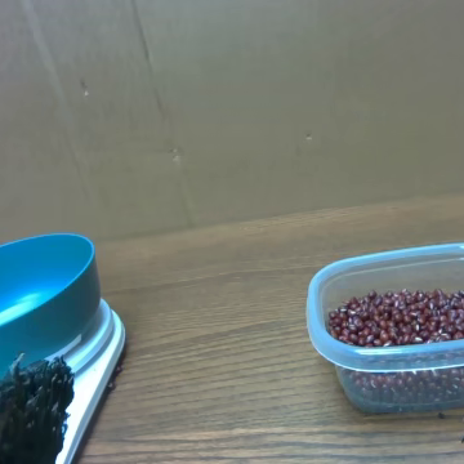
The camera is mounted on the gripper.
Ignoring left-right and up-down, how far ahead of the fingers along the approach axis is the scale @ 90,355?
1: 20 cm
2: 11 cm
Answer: 1
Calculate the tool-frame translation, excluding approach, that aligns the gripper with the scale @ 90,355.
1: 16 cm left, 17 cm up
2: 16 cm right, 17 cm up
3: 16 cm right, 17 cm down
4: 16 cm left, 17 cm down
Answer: 4
